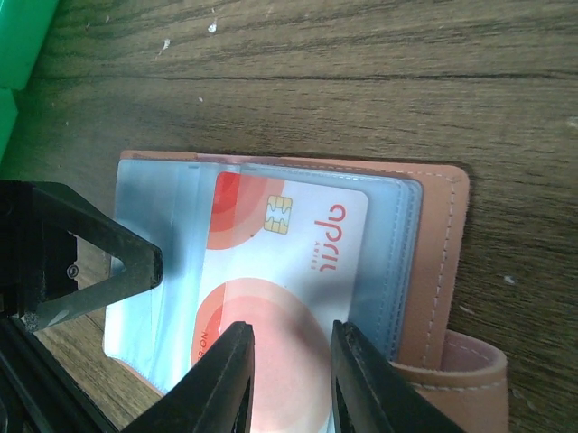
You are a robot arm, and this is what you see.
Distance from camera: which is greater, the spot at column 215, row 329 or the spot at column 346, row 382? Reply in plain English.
The spot at column 215, row 329, it's more distant.
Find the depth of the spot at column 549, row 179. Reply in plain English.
The camera is 7.8cm from the spot at column 549, row 179.
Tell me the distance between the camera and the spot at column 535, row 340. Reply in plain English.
Roughly 7.8cm from the viewpoint.
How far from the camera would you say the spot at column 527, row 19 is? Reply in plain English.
Close to 8.2cm.
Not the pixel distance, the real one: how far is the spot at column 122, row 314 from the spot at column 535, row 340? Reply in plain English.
15.2cm
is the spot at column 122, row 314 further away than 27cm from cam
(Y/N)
N.
